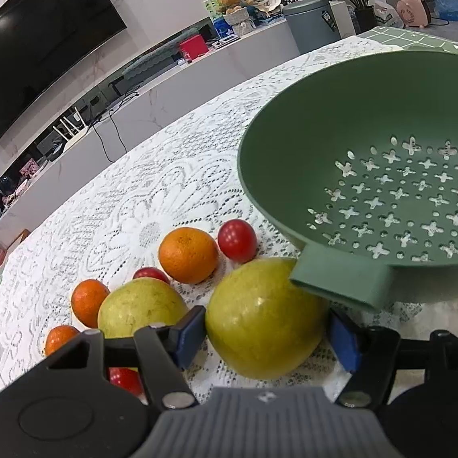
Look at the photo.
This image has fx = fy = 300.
Set the gripper width for the orange located at (188, 253): how wide is it in centimeters? Just the number.
4.3
Which one is closer up, the grey bin or the orange located at (188, 253)?
orange
At what distance from the camera does the green colander appear in centimeters? Just the number.
21.6
